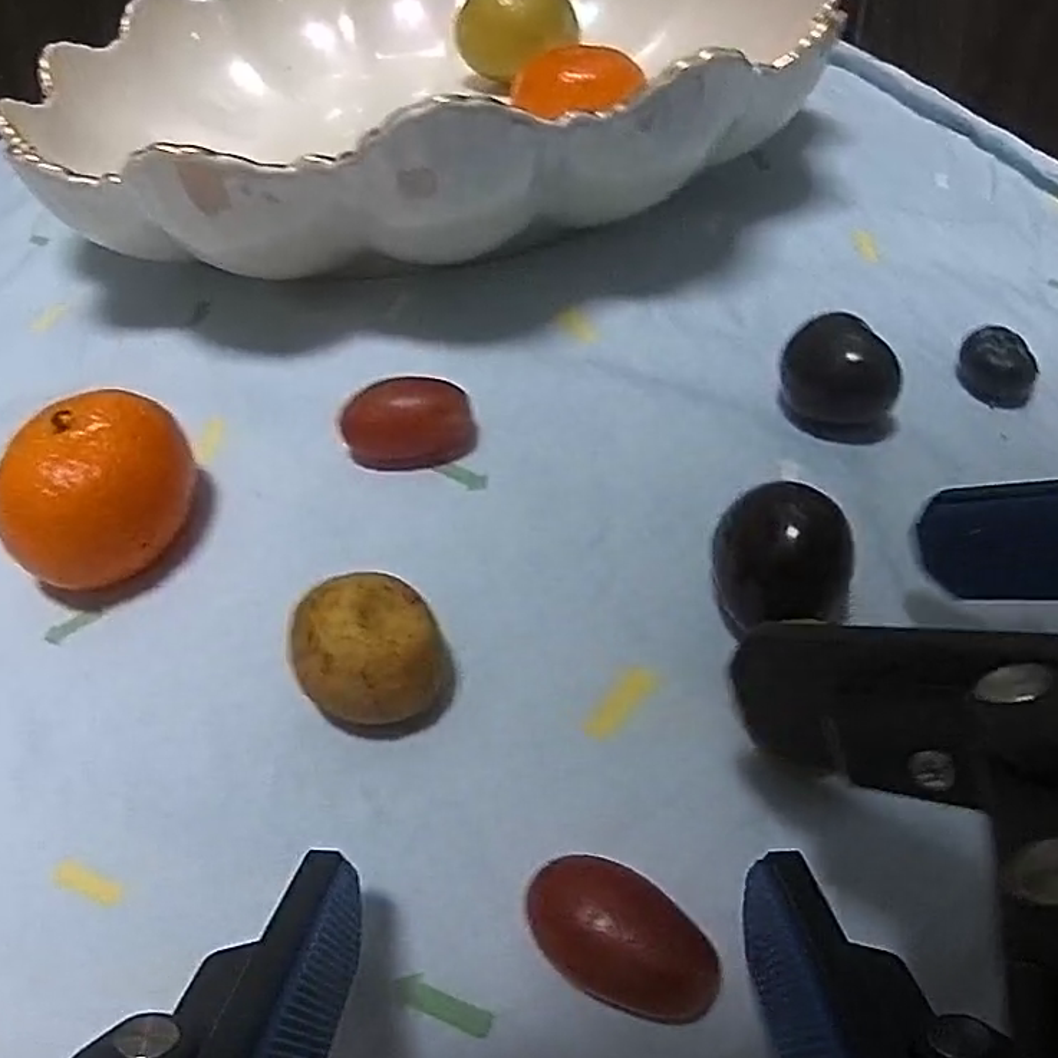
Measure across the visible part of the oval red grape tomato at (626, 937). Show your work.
Actual span ≈ 1.8 cm
Edges: (579, 991), (665, 895)
Span in pixels = sqrt((665 - 579)^2 + (991 - 895)^2) = 129 px
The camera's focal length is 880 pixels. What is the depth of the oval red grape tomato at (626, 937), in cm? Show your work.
Distance = focal length * actual span / span in pixels = 880 * 1.8 / 129 = 12.3 cm
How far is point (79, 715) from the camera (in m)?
0.156
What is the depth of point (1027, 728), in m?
0.064
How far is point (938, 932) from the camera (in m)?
0.123
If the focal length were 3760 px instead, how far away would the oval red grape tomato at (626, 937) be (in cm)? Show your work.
Distance = focal length * actual span / span in pixels = 3760 * 1.8 / 129 = 52.5 cm
